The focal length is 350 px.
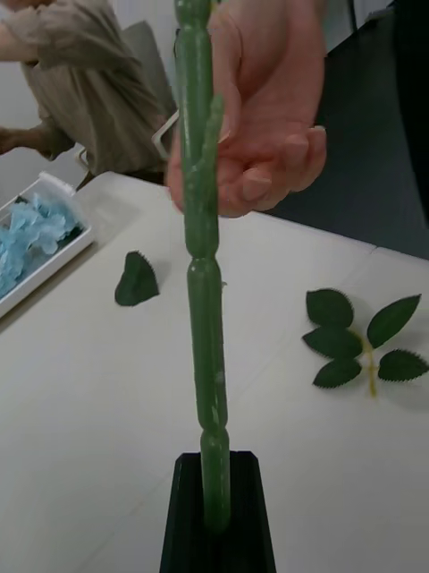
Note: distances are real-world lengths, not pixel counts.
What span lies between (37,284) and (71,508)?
0.449 m

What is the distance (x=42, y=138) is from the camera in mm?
1316

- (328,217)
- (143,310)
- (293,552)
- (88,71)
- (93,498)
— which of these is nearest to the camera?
(293,552)

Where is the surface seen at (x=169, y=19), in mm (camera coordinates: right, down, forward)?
(-258, -1713, 2217)

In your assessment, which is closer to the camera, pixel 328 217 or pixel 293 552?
pixel 293 552

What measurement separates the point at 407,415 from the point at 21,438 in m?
0.445

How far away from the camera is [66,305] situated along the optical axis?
0.621 metres

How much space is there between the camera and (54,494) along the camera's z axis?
369 millimetres

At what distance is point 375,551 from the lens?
0.232 metres

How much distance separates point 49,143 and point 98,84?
341mm

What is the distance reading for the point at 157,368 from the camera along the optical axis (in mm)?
428

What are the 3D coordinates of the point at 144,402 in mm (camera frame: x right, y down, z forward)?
(-75, 131, 402)

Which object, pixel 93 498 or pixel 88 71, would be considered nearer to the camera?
pixel 93 498

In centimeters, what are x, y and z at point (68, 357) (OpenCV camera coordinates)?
(-20.9, 10.3, 51.8)

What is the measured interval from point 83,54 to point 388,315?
984 mm

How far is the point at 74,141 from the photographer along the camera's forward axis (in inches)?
56.18

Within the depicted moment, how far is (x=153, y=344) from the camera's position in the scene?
0.459 m

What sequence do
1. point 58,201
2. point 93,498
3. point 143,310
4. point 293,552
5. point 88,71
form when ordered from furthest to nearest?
1. point 88,71
2. point 58,201
3. point 143,310
4. point 93,498
5. point 293,552

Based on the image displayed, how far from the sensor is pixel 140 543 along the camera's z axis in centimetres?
29.9

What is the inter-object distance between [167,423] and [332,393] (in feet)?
0.558

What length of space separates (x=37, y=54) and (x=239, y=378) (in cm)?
87.8

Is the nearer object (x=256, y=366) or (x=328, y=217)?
(x=256, y=366)

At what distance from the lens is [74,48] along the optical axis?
0.865 m
